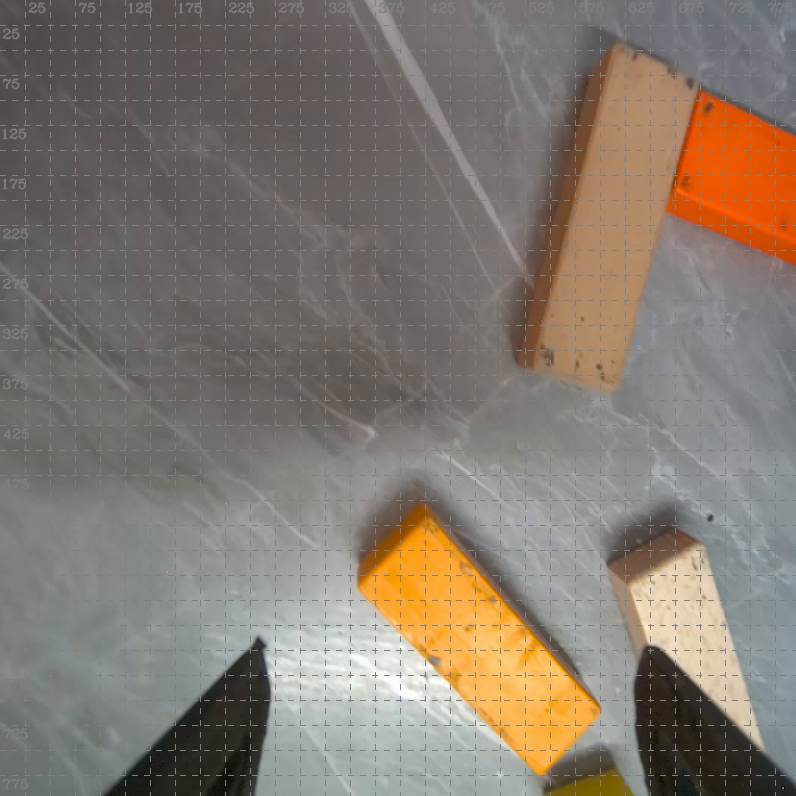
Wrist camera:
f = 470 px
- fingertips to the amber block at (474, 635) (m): 0.047
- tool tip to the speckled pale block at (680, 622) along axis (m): 0.045
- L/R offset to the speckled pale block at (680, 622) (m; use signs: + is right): 0.073
